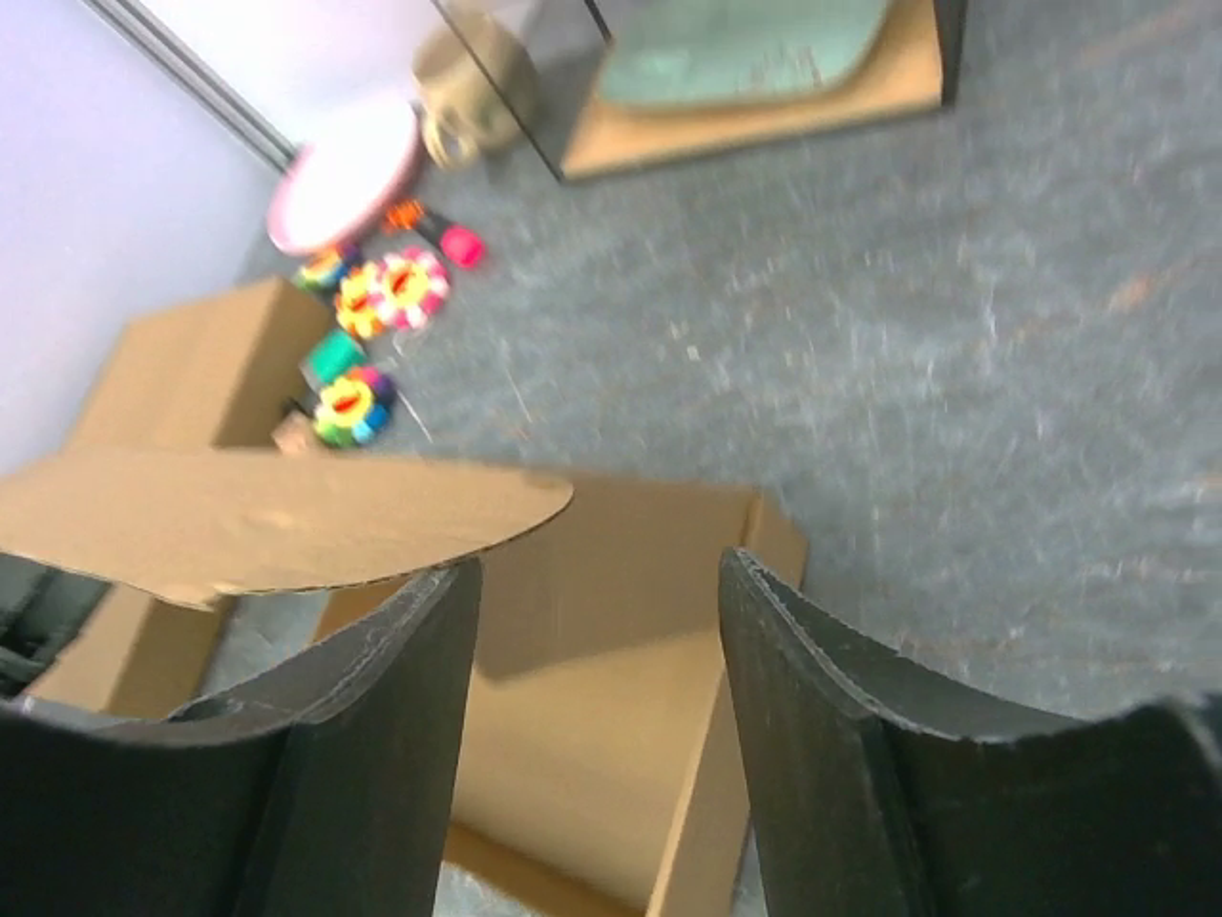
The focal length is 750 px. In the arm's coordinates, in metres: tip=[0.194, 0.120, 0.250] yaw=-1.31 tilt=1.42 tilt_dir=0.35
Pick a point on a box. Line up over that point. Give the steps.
Box: pixel (600, 791)
Spot straight below the gripper: (862, 744)
Offset right in the picture ≈ -0.130 m
Offset up in the picture ≈ -0.012 m
Picture right, in the arm's axes = (cos(yaw), sin(yaw)) = (cos(-1.31), sin(-1.31)) = (0.258, -0.966)
Picture up, in the arm's axes = (-sin(yaw), cos(yaw)) = (0.966, 0.258)
Move = offset right × picture right + offset up × picture up = -0.130 × (0.258, -0.966) + (-0.012) × (0.966, 0.258) = (-0.045, 0.122) m
Target = tip + move = (0.194, 0.120) + (-0.045, 0.122) = (0.149, 0.242) m
Distance to move = √((-0.045)² + 0.122²) = 0.130 m
Lined up before moving (within 0.02 m)? 0.130 ≥ 0.02, so no
